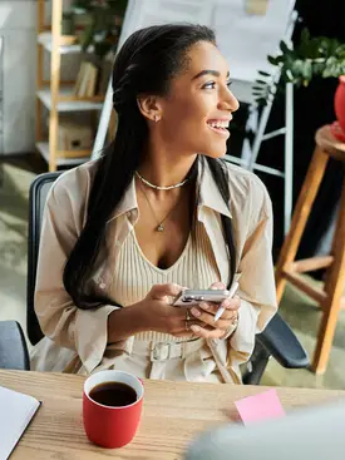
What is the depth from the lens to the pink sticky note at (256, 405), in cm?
119.4
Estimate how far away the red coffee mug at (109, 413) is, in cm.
107.5
